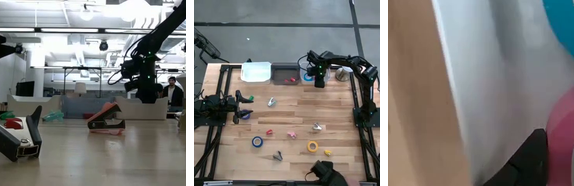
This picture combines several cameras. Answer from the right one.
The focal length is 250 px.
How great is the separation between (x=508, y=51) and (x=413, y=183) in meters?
0.091

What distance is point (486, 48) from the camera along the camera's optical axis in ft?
0.366

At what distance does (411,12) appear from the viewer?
0.118 m

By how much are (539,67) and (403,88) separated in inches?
2.58

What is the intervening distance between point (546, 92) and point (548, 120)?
0.014 m

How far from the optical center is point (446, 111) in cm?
12.9

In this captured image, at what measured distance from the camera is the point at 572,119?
84mm

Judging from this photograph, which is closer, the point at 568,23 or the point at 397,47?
the point at 568,23

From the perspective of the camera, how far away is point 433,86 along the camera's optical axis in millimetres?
126

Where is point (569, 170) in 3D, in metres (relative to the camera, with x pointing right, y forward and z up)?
(0.032, 0.088, -0.029)

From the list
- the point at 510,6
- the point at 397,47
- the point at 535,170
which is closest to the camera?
the point at 535,170

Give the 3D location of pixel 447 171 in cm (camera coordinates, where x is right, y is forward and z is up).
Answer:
(-1.7, 14.0, -4.2)

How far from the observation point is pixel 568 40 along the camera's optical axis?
80mm

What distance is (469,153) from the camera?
13.2 cm

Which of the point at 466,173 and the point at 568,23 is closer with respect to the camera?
the point at 568,23

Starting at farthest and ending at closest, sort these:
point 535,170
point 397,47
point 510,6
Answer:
point 397,47
point 510,6
point 535,170

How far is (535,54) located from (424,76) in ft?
0.174

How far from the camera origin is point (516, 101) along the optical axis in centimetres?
11.5

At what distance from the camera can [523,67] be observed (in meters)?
0.110

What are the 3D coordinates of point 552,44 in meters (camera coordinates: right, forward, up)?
(0.030, 0.103, 0.021)

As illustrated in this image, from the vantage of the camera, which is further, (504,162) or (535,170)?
(504,162)
